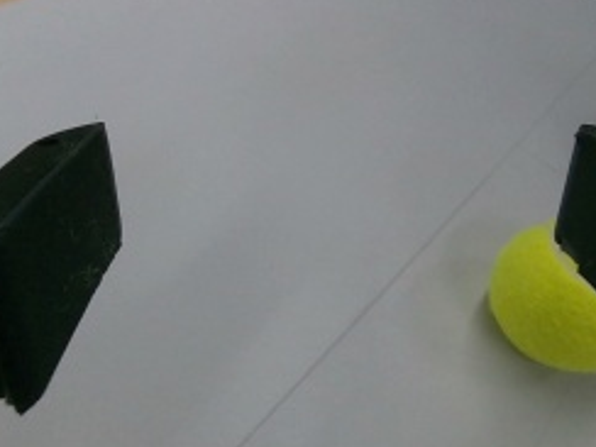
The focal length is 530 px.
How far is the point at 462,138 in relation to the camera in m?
0.334

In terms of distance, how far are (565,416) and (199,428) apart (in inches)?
6.34

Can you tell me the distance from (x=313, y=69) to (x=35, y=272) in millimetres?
299

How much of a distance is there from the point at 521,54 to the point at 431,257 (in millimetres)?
220

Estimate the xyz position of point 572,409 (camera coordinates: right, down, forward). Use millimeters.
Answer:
(125, 84, 241)

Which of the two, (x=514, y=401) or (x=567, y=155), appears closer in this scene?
(x=514, y=401)

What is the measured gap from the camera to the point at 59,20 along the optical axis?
338 millimetres

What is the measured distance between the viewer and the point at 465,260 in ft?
0.916

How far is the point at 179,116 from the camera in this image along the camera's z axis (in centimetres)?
30.6

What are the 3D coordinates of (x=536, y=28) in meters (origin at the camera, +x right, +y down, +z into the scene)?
(0.199, -0.163, 0.430)

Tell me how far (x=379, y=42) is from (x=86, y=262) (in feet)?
1.099

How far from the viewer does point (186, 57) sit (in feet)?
1.100

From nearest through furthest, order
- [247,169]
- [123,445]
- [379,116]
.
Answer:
[123,445] < [247,169] < [379,116]

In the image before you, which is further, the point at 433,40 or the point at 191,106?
the point at 433,40

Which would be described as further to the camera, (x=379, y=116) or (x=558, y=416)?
(x=379, y=116)

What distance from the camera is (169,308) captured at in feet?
0.781

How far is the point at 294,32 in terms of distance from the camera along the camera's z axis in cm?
36.9

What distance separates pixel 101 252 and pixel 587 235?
8.6 cm

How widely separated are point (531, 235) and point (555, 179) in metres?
0.117

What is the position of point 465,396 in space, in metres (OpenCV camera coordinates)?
(0.074, 0.076, 0.237)

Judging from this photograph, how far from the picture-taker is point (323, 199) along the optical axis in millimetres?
287

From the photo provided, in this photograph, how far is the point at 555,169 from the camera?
332 mm

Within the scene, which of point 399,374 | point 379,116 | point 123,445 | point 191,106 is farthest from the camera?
point 379,116
